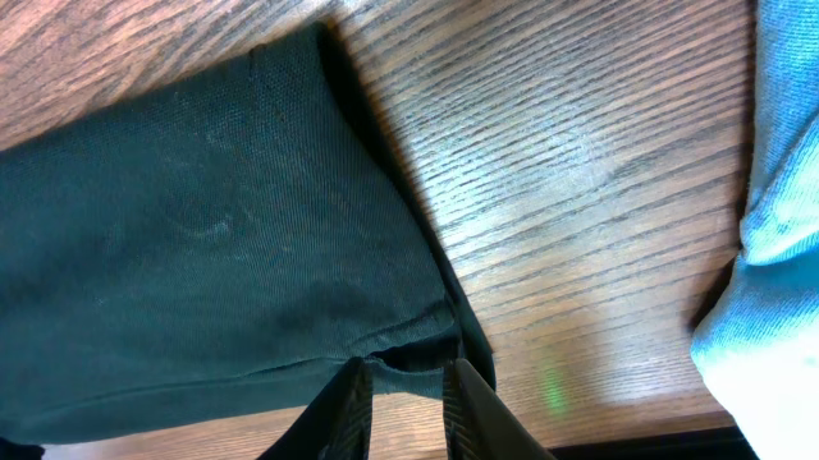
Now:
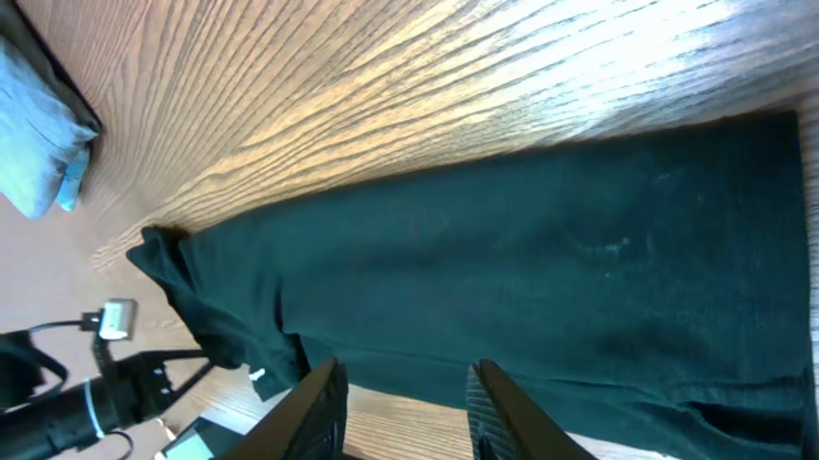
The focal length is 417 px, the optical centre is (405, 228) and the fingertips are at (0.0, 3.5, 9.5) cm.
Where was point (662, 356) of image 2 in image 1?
[333, 319]
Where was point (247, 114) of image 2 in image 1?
out of view
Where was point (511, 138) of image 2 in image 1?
[51, 105]
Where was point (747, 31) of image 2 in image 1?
out of view
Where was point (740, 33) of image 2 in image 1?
out of view
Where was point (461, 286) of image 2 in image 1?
[101, 308]
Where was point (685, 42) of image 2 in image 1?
out of view
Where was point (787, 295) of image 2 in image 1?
[398, 228]
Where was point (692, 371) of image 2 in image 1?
[362, 324]
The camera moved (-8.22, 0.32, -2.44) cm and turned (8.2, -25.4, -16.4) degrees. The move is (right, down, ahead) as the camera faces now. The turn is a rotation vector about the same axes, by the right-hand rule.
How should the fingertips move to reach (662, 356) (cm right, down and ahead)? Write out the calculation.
Same point in image 1: (333, 319)
Lens distortion: small
With the camera's turn undone = (333, 319) rotated by (-8.2, 25.4, 16.4) degrees = (486, 387)
Disparity in x = 486 - 662 = -176 px
Pixels from centre = 486 - 405 = 81 px
Depth = (focal length * move right - pixels from centre * move ahead) / disparity = (417 * (-8.22) - 81 * (-2.44)) / (-176) = (-3427.74 - (-197.64)) / (-176) = -3230.1 / (-176) = 18.4 cm
Right of the camera ~ 11.5 cm
Down from the camera ~ 5.8 cm
From the fingertips = (right, down, depth) - fingertips = (11.5, 5.8, 18.4) - (0.0, 3.5, 9.5) = (11.5, 2.3, 8.9) cm
Between the fingers? no
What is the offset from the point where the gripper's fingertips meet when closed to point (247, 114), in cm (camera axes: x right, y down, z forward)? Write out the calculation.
Same point in image 1: out of view, so can't triangulate
Depth by eye ~ 30.1 cm
Right of the camera = (x - centre x) * depth / focal length = (247 - 405) * 30.1 / 417 = -11.4 cm
Down from the camera = (y - centre y) * depth / focal length = (114 - 228) * 30.1 / 417 = -8.2 cm
From the fingertips = (right, down, depth) - fingertips = (-11.4, -8.2, 30.1) - (0.0, 3.5, 9.5) = (-11.4, -11.7, 20.6) cm
Between the fingers? no
